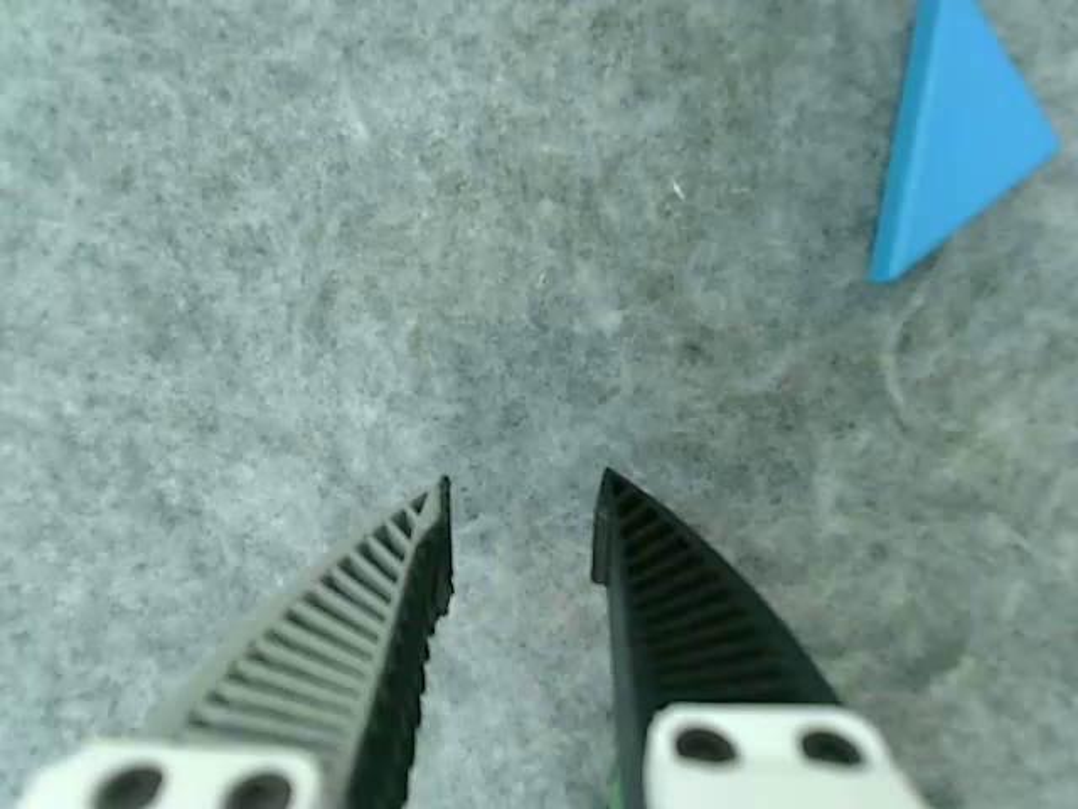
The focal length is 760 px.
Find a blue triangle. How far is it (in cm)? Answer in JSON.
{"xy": [962, 145], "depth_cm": 12.0}
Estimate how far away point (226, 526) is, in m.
0.137
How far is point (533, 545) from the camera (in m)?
0.140
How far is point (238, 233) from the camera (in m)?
0.128
